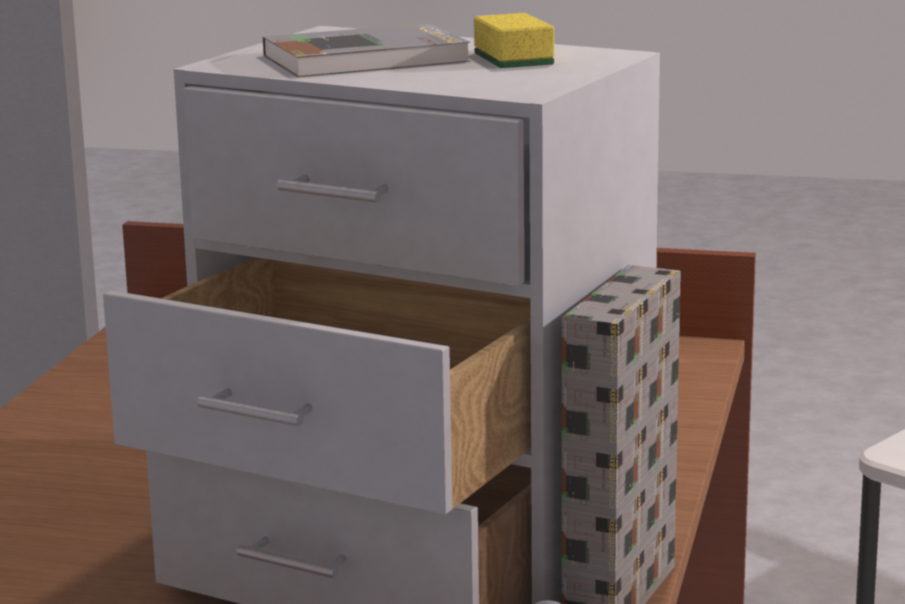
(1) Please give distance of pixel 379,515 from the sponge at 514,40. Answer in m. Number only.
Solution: 0.48
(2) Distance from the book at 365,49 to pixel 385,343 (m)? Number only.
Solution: 0.34
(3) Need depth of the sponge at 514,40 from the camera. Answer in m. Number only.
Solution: 1.83
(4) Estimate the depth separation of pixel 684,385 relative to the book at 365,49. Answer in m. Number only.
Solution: 0.63
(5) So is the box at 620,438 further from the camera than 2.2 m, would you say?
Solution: No.
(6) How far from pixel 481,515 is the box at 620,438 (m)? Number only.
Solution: 0.32
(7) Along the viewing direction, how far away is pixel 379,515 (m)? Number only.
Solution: 1.75
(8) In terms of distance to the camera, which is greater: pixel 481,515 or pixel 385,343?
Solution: pixel 481,515
